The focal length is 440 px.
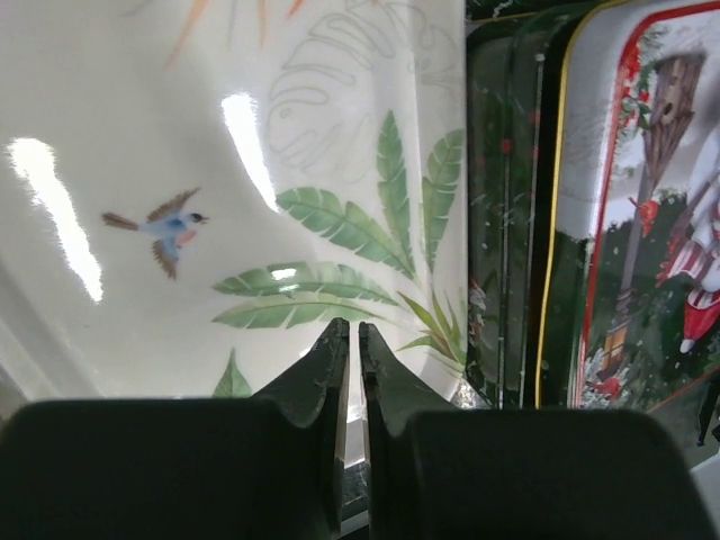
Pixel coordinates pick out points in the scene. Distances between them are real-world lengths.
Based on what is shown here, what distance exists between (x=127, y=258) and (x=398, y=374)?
4.08 inches

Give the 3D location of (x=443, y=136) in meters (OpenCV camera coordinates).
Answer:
(0.031, -0.051, 0.163)

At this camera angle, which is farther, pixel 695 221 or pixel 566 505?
pixel 695 221

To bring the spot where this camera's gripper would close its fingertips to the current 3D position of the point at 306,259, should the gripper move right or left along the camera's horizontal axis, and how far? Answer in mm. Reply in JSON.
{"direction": "left", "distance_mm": 20}

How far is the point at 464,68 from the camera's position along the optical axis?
14.9 cm

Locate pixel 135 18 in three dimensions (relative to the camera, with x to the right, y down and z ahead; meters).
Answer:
(-0.064, -0.072, 0.122)

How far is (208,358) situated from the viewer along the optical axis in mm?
173

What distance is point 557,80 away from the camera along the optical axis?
11.8 centimetres

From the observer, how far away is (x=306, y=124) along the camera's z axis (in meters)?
0.15

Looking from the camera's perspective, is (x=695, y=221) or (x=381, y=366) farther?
(x=695, y=221)

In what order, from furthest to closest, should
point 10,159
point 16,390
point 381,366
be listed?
point 16,390, point 10,159, point 381,366

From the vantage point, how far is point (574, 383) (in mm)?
163

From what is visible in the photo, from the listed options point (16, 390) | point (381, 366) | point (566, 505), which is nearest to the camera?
point (566, 505)

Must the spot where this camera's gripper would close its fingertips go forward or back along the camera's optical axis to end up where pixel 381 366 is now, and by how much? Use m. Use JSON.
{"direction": "back", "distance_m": 0.049}

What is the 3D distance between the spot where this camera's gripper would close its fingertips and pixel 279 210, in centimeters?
5.2

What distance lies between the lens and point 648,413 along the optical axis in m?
0.20

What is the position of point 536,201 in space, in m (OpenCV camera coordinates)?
(0.055, -0.023, 0.137)

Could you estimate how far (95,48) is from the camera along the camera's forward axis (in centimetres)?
12.2

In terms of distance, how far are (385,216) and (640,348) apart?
11.6 centimetres

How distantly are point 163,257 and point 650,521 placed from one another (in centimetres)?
15.1

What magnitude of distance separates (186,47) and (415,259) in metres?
0.12

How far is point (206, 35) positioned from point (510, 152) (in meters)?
0.10

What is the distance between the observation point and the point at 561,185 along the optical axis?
0.422 ft

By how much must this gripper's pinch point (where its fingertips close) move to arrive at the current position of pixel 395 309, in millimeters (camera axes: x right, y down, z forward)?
(17, -3, 51)

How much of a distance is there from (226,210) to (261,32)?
0.191 ft

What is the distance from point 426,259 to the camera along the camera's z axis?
194 millimetres

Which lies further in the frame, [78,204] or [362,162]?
[362,162]
